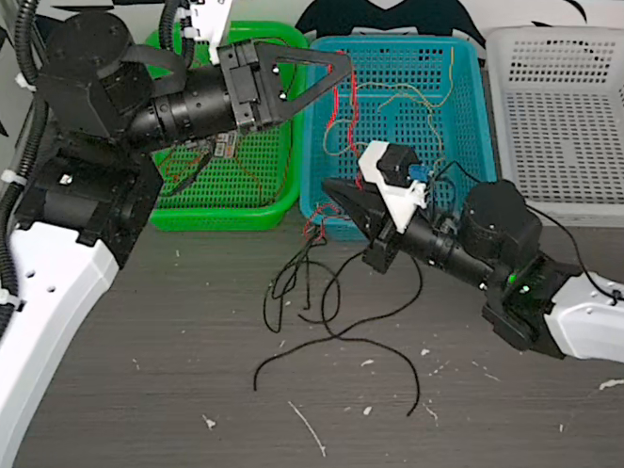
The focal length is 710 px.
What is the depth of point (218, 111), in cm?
55.2
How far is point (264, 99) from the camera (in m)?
0.558
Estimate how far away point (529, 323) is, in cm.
64.9
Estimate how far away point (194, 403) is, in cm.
88.0
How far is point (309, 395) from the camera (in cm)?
88.4
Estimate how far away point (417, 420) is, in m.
0.867
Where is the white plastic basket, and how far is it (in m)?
(590, 124), 1.163 m
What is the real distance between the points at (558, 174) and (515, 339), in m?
0.487
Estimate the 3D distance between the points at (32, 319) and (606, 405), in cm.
71.0
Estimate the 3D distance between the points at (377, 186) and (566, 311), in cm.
19.8
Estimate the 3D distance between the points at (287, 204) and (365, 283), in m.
0.154
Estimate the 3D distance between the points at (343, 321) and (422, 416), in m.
0.161
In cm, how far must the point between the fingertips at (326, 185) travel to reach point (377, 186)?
11.3
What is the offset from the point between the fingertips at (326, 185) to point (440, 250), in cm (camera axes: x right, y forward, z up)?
11.5, -7.3, -5.8
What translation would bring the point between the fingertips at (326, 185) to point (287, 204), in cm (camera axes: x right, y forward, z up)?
-5.9, 18.4, -3.6
